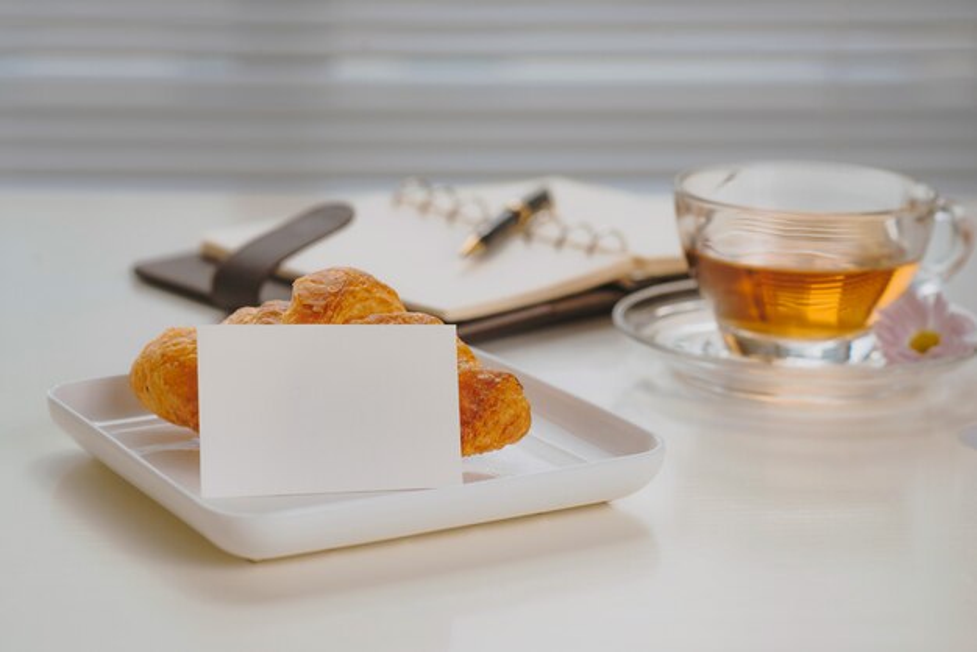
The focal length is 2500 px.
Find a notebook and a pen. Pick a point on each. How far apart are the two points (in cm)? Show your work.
Notebook: at (508, 267), depth: about 117.6 cm
Pen: at (506, 222), depth: about 122.0 cm
Difference across the image: about 2.3 cm
Depth difference = 122.0 - 117.6 = 4.4 cm
Distance = sqrt(difference across the image^2 + depth difference^2) = sqrt(2.3^2 + 4.4^2) = 5.0 cm
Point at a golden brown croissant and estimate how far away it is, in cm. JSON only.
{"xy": [320, 306], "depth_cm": 88.5}
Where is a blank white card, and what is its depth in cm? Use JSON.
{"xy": [328, 409], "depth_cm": 84.2}
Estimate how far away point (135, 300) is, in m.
1.170
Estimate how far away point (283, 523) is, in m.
0.802
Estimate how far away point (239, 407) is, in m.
0.837
